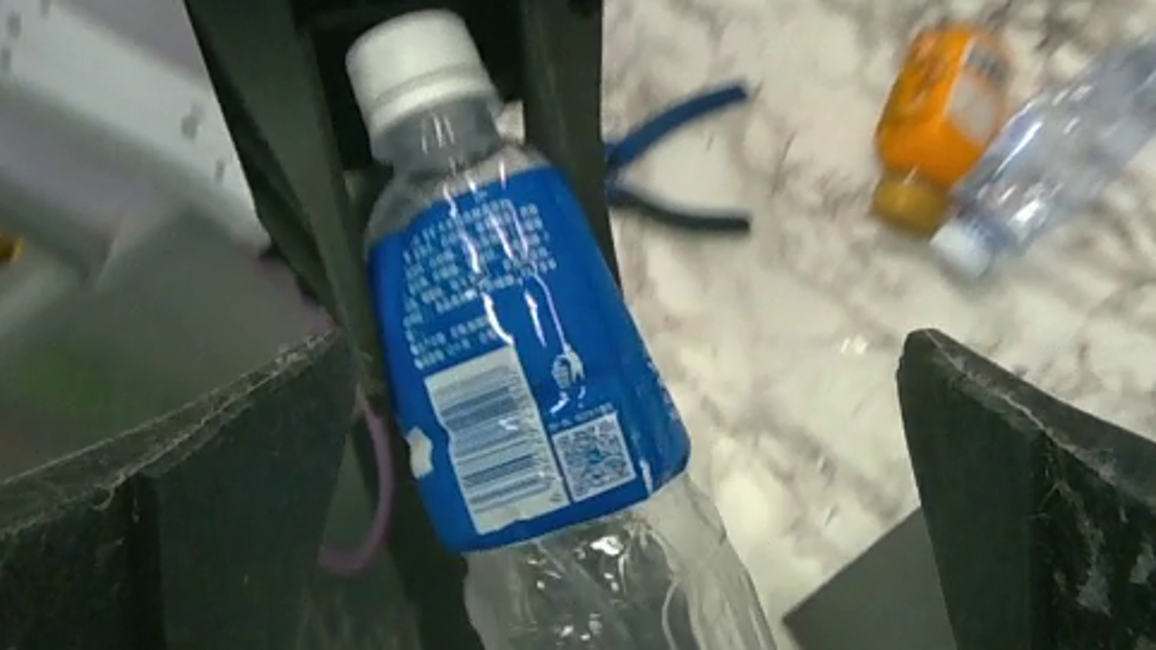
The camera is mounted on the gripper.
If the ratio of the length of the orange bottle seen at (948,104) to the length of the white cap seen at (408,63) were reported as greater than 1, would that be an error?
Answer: no
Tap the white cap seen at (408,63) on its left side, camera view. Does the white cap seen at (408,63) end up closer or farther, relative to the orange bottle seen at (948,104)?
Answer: closer
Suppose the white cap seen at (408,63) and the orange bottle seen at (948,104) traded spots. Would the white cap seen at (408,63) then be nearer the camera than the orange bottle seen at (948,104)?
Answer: no
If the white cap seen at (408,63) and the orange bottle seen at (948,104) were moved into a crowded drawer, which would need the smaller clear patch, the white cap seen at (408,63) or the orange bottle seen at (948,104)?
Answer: the white cap
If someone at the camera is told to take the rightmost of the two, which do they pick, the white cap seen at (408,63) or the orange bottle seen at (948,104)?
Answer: the orange bottle
